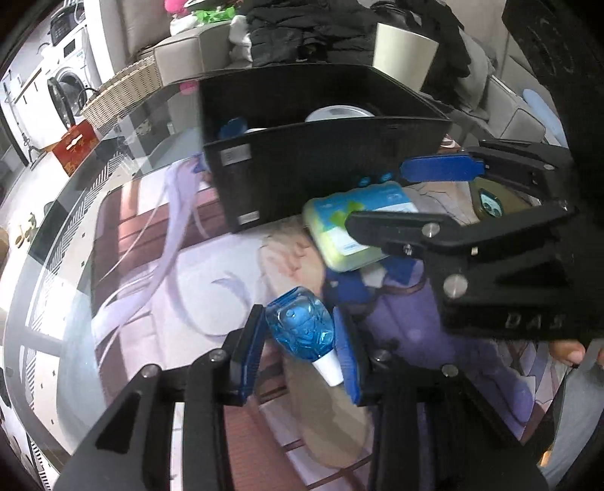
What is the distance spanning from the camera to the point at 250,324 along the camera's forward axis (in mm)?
99

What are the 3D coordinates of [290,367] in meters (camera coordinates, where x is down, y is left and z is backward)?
(0.063, 0.006, -0.115)

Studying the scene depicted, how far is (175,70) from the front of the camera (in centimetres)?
47.6

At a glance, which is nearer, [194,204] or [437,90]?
[194,204]

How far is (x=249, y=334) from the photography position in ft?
0.30

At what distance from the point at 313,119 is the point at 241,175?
0.09m

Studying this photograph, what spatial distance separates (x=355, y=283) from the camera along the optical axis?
14.1cm

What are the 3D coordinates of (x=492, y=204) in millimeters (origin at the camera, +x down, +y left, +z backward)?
(-49, -198, -175)

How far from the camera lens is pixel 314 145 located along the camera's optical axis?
0.12 m

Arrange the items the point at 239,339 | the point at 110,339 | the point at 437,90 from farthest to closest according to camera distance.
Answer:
the point at 437,90
the point at 110,339
the point at 239,339

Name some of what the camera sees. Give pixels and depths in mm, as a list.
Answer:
- phone [490, 204]: 175 mm
- black box [324, 166]: 132 mm

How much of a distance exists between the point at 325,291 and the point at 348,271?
20 mm

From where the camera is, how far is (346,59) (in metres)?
0.52

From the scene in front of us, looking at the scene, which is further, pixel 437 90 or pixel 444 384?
pixel 437 90

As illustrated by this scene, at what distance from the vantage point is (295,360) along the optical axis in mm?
117

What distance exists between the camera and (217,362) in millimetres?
72

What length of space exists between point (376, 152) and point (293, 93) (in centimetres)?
11.2

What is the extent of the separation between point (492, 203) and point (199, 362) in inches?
10.77
